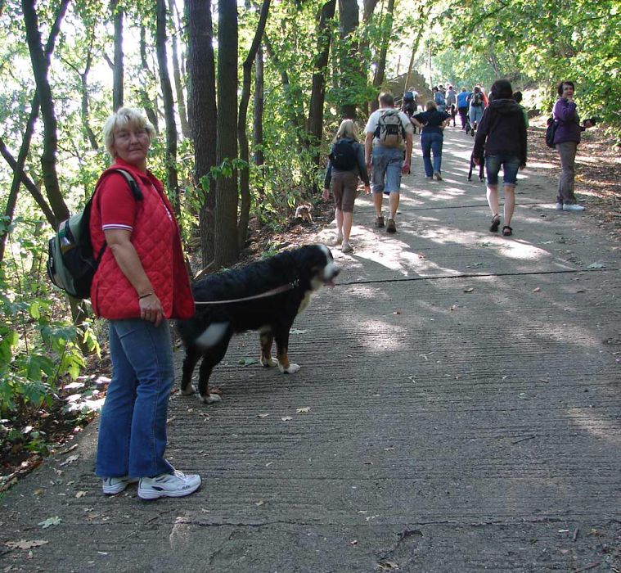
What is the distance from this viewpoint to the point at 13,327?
581cm

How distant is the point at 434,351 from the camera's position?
215 inches

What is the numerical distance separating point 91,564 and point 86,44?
1868 centimetres

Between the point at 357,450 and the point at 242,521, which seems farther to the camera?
the point at 357,450

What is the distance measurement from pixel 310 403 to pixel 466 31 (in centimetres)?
1159

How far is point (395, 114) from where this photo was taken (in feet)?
29.9

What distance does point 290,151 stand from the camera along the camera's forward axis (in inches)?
531

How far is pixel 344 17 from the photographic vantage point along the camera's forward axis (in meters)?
17.0

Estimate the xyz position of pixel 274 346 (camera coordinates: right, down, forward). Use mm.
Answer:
(-362, 605, 6148)

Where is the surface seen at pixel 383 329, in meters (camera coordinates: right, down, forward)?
(0.73, 0.43, 6.11)

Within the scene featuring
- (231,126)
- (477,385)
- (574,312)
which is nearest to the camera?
(477,385)

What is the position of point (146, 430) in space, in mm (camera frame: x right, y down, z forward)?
(-899, 785, 3340)

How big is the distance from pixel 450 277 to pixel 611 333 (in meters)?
2.42

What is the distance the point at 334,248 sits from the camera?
9.47 meters

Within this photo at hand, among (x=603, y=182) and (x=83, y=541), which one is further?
(x=603, y=182)

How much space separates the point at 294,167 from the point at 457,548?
11462mm

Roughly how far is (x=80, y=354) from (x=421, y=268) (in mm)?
4614

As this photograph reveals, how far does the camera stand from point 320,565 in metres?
2.83

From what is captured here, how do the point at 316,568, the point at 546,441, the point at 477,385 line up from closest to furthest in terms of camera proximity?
the point at 316,568, the point at 546,441, the point at 477,385

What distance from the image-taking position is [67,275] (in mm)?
3215

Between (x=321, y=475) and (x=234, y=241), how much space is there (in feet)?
20.2

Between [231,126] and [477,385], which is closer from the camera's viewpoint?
[477,385]

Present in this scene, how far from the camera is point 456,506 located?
3213 mm
